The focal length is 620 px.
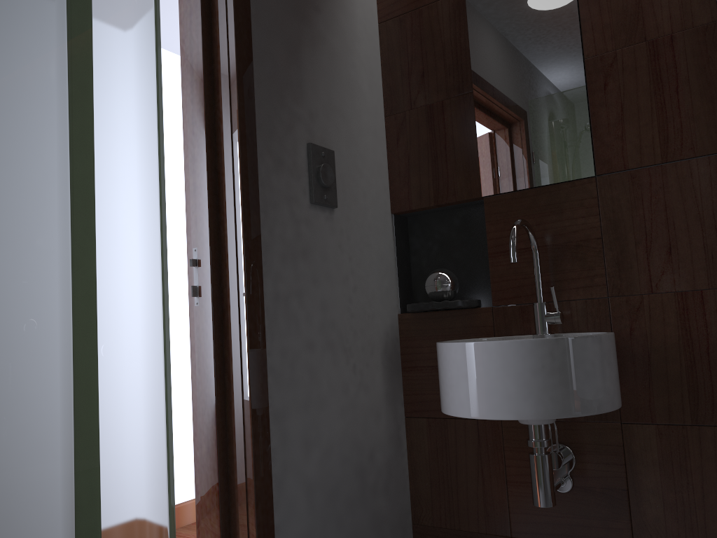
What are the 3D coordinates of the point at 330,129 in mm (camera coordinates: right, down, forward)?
(-78, -392, 1750)

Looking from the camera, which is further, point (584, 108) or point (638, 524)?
point (584, 108)

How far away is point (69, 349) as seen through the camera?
26 centimetres

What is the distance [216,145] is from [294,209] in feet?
0.81

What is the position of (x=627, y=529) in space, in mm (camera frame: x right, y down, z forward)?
(666, 645, 1540)

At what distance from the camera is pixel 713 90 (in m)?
1.48

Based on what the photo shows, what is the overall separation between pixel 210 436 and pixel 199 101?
78 cm

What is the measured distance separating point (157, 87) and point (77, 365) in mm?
143

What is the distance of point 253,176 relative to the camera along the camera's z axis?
4.80ft

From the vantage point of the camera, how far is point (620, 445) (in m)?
1.56

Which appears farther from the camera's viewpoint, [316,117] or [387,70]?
[387,70]

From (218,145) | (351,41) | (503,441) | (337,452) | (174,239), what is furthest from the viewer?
(174,239)

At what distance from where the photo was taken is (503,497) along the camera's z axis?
1723mm

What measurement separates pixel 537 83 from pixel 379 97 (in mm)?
510

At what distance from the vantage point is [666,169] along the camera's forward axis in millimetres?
1532

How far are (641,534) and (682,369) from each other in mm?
419

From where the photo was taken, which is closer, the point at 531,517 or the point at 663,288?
the point at 663,288

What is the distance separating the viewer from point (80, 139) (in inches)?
10.8

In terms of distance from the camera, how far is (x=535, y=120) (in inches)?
67.8

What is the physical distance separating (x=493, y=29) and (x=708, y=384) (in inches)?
43.9

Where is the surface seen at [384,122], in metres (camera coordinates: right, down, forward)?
(0.08, -0.47, 2.01)

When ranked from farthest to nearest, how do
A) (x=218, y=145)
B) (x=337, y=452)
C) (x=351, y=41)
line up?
(x=351, y=41)
(x=337, y=452)
(x=218, y=145)

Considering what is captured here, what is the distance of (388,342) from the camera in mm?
1881
